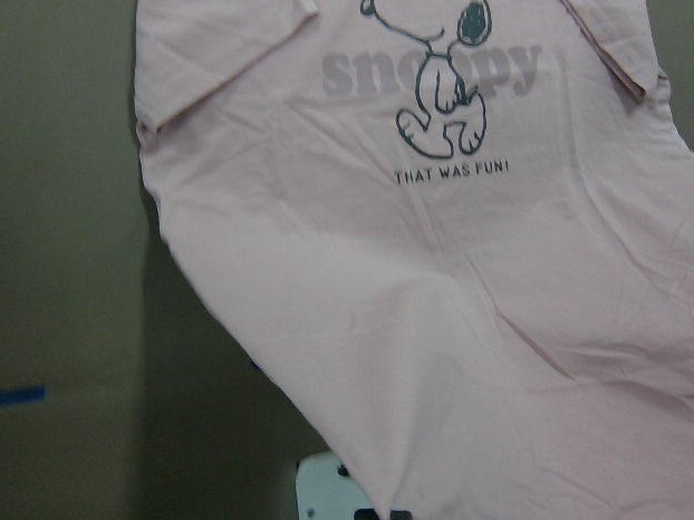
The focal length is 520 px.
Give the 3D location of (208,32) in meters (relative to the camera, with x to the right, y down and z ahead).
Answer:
(-0.106, -0.174, 0.398)

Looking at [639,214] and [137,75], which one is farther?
[639,214]

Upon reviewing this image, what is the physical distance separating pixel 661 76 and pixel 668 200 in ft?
0.407

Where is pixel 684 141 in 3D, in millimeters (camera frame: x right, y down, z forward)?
(343, -121, 525)

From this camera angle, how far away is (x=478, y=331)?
429 mm

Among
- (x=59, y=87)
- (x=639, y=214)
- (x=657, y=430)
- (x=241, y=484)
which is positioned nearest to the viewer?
(x=59, y=87)

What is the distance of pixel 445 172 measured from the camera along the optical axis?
0.448 m

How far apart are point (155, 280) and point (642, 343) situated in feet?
1.372

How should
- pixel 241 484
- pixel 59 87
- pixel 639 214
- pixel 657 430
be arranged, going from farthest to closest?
pixel 639 214 > pixel 657 430 > pixel 241 484 > pixel 59 87

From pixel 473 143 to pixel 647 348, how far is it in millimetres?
241

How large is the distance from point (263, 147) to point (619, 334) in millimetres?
347

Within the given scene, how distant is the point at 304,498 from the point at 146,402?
0.458ft

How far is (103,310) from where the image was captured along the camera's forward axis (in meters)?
0.383

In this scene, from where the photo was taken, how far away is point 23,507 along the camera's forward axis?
369 millimetres

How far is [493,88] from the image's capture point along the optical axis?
45.9 centimetres

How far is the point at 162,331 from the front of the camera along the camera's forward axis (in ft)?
1.292

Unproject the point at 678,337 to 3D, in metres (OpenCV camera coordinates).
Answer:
(0.302, 0.071, 0.470)

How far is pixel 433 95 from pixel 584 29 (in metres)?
0.173

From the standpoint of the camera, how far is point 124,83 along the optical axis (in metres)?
0.384

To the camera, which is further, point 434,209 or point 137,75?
point 434,209

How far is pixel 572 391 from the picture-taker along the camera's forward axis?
1.447 ft

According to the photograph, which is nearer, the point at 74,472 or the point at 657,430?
the point at 74,472

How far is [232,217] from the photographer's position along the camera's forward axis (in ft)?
1.286
